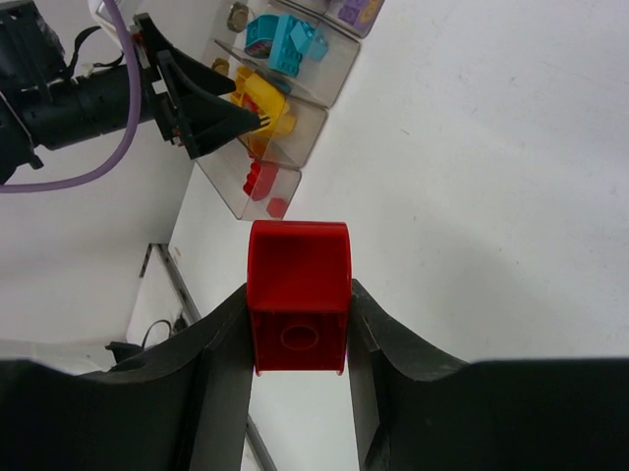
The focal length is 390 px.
1. Please determine whether the tray at (324, 88) is closer to the camera than the spot at pixel (581, 274). (Y/N)
N.
2. please estimate depth for the red arched brick at (298, 285)
Answer in cm.
Around 12.1 cm.
3. Please tell me the depth of the spot at pixel (369, 51) as seen from the camera. Answer in cm.
Around 40.1 cm.
